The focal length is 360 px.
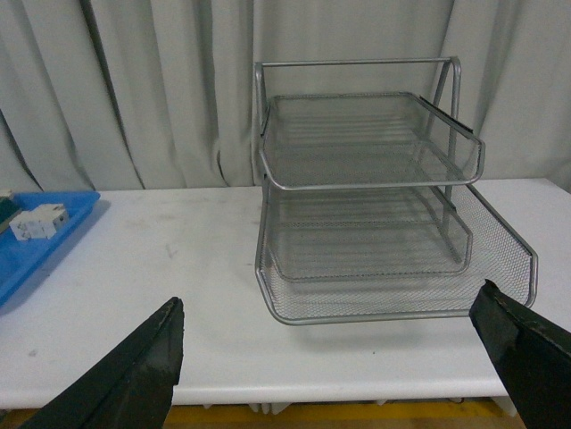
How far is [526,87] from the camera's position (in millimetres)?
639

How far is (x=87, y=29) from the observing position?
586 millimetres

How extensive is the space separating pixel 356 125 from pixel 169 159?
383mm

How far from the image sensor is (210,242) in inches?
23.54

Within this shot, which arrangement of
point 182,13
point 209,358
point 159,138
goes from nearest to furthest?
point 209,358, point 182,13, point 159,138

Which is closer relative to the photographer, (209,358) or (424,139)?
(209,358)

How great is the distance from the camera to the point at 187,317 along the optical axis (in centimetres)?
45.5

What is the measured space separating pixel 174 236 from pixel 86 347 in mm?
236

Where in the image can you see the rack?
(375, 197)

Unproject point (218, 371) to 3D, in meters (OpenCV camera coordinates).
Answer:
(-0.074, 0.167, 0.387)

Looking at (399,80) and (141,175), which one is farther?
(141,175)

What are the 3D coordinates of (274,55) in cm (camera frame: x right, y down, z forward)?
(-2.0, -28.3, 61.6)

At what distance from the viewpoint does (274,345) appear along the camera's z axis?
16.26 inches

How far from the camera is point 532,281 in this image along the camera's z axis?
12.39 inches

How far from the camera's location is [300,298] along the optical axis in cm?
35.4

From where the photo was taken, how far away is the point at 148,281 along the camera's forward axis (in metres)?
0.520

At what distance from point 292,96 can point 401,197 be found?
0.936 feet

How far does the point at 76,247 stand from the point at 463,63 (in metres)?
0.744
